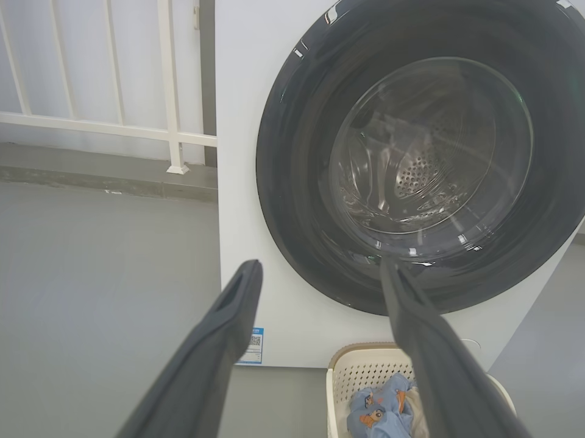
Input: How far are point (13, 401) and point (52, 267) from each other (cm)? Tell me briefly.
Output: The distance is about 36.2 centimeters.
Input: Where along the depth axis is point (55, 317), counting from the camera (cm)? Tell me briefly.
Output: 66.8 centimeters from the camera.
Input: How far is point (52, 267) from me, looking through this camera (cm)? Tell me briefly.
Output: The depth is 79.7 centimeters.
Input: How far do you reckon point (55, 317) is from point (48, 345) (cm)? Tell me briefly.
Output: Roughly 7.5 centimeters in a straight line.
Input: For this image, determine the depth of point (48, 345). Give it in cm. Tell me briefly.
Output: It's about 60.8 centimeters away.
Input: If you measured from the camera, how much farther would point (13, 401) be than point (465, 235) (cm)? Tell me briefly.
Output: Roughly 7.1 centimeters.
Input: the depth at point (377, 126) (cm)? Tell me briefly.
Output: About 38.1 centimeters from the camera.
